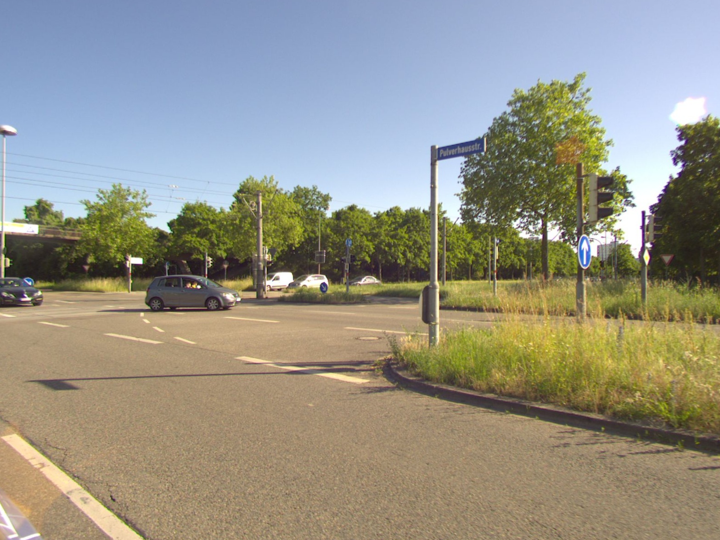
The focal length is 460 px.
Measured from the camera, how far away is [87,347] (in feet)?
33.1

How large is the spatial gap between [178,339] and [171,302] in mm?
9554

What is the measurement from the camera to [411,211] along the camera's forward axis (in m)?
76.8

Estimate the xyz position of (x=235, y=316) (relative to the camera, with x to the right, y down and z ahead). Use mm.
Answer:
(-4858, 1772, 17855)

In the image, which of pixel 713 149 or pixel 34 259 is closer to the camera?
pixel 713 149

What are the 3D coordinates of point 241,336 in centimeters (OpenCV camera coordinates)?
(-297, 162, 1148)

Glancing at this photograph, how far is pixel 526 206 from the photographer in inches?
1224

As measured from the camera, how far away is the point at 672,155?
106ft

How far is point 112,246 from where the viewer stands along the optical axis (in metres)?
44.3

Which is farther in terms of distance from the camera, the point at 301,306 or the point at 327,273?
the point at 327,273

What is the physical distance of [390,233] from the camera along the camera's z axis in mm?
71400

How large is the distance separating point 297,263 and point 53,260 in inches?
1570

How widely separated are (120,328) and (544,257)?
79.8 ft

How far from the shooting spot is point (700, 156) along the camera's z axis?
3053 centimetres

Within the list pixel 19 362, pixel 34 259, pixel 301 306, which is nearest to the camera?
pixel 19 362

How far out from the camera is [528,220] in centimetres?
3290

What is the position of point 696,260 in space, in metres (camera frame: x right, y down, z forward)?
(29.53, -0.81, 40.37)

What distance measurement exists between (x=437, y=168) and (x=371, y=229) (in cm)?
6412

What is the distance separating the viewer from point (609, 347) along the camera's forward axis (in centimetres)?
496

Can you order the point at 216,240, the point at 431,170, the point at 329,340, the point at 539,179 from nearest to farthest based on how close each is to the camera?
1. the point at 431,170
2. the point at 329,340
3. the point at 539,179
4. the point at 216,240

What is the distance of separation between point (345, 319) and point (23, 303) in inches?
744

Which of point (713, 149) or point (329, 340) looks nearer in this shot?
point (329, 340)

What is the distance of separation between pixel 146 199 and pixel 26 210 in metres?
43.6
